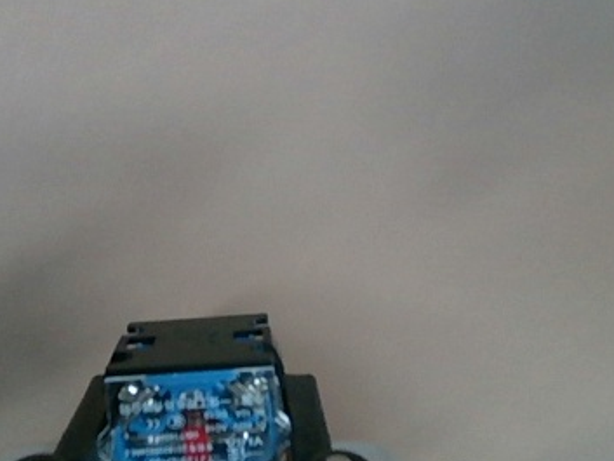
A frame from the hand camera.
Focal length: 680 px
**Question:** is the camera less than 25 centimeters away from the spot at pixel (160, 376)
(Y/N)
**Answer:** Y

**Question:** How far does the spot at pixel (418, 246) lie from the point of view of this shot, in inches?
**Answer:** about 14.4 inches

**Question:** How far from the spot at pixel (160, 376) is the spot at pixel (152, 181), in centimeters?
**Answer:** about 22.3 centimeters

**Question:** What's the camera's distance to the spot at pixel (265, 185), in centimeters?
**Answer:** about 34.3 centimeters

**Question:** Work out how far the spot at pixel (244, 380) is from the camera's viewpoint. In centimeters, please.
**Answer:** about 12.7 centimeters

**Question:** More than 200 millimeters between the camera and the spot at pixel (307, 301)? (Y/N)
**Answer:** Y

